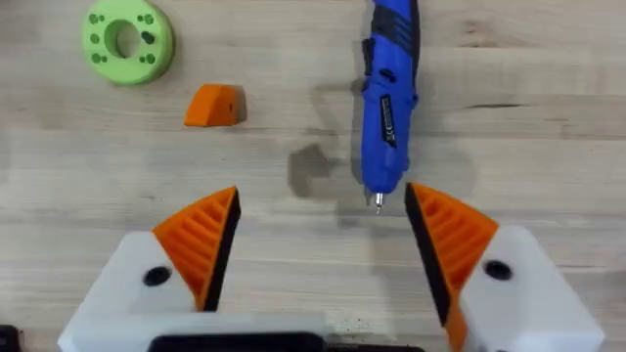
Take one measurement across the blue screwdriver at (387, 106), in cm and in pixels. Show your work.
Actual size: about 4.9 cm
Edge pixels: (364, 106), (415, 107)
Size in pixels = sqrt((415 - 364)^2 + (107 - 106)^2) = 51 px
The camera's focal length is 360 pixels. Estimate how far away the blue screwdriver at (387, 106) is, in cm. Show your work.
Depth = focal length * actual size / size in pixels = 360 * 4.9 / 51 = 34.6 cm
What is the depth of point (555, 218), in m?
0.39
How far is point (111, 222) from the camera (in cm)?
41.5
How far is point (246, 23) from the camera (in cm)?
37.0
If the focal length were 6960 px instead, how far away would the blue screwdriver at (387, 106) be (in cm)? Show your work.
Depth = focal length * actual size / size in pixels = 6960 * 4.9 / 51 = 668.7 cm
